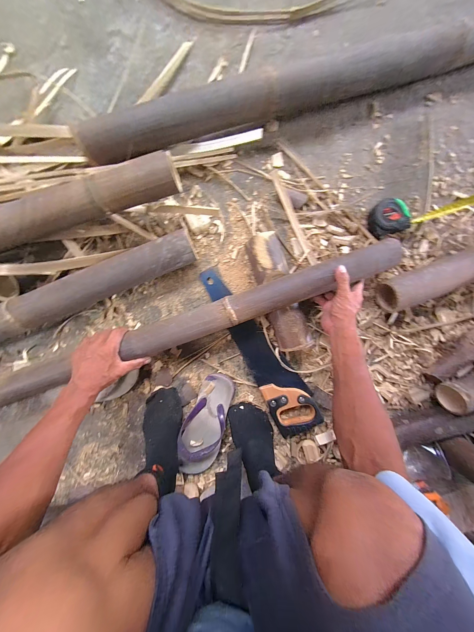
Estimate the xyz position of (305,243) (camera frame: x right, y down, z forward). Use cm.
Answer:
(17.0, -17.8, 53.1)

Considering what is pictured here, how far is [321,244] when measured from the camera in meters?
0.53

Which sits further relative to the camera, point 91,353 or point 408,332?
point 408,332

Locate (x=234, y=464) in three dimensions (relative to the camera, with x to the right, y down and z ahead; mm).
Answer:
(-5, 282, 408)

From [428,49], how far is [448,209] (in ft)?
1.07

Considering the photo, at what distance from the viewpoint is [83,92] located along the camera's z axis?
20.50 inches

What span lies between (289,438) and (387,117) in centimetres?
82.6

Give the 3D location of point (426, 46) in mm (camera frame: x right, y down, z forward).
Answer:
(396, -564, 448)

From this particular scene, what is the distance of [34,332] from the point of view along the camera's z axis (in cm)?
55.1

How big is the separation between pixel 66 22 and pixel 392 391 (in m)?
1.21

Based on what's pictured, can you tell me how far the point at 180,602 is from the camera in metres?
0.21

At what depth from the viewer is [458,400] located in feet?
1.57

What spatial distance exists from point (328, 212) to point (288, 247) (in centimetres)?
12.6

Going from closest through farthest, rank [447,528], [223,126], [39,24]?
[447,528], [223,126], [39,24]

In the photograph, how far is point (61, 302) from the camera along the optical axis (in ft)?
1.52

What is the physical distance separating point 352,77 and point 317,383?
68.8 cm

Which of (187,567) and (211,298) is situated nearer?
(187,567)

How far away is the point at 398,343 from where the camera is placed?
544 millimetres

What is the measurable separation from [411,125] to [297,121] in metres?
0.28

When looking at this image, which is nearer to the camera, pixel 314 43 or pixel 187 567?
pixel 187 567

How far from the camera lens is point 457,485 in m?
0.55

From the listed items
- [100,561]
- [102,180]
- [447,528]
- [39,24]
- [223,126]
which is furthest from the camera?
[39,24]

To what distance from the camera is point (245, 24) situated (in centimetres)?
51.9
